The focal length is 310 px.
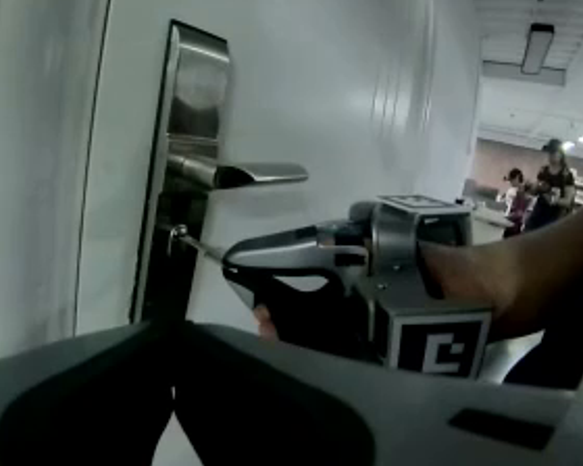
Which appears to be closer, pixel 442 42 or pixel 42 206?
pixel 42 206

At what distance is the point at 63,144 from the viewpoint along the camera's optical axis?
0.170m

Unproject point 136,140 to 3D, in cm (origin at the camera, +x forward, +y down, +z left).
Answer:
(22.6, -7.5, 12.3)

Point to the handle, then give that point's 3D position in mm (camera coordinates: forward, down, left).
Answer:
[252,177], at (265, -46, 31)

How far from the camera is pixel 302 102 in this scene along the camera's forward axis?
419 mm

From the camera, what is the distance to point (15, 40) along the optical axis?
107 millimetres

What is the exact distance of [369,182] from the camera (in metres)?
0.735

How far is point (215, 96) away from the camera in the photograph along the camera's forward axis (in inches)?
10.69

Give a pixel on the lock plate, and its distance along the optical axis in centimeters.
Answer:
[188,163], 25.9 centimeters

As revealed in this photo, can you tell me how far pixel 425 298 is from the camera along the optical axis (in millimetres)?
187

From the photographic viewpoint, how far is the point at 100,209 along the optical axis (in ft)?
0.722

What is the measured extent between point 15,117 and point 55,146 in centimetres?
3.8

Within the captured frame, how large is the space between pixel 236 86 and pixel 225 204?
0.433ft

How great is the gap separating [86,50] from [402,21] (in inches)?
31.00

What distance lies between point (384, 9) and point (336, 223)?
1.896ft

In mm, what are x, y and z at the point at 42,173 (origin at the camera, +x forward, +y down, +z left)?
(160, -35, 161)

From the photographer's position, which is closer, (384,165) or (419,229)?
(419,229)

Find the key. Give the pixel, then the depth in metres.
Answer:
[198,246], 0.310 metres

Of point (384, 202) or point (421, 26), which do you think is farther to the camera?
point (421, 26)

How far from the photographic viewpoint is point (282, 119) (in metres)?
0.390
